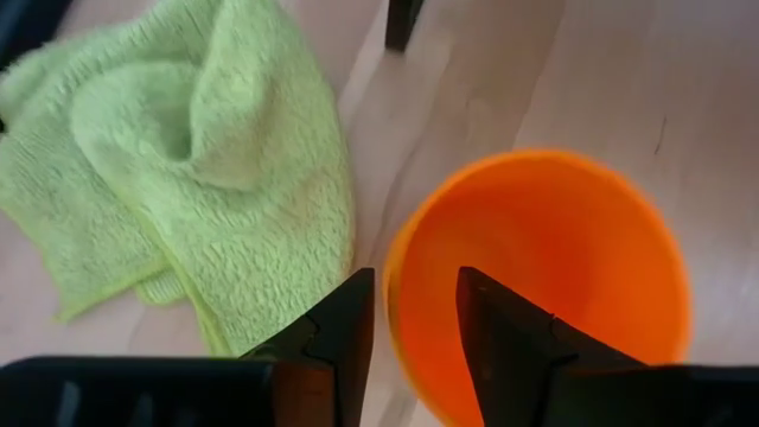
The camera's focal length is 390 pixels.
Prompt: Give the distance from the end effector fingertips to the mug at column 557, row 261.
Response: approx. 83mm

